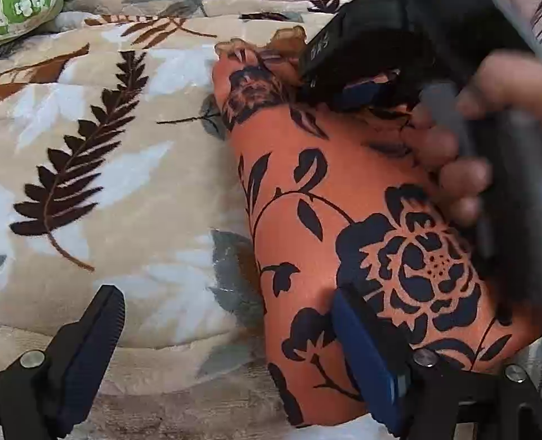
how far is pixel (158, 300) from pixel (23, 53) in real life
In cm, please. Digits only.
36.0
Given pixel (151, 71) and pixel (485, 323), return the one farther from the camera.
pixel (151, 71)
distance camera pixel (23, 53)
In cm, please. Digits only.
29.5
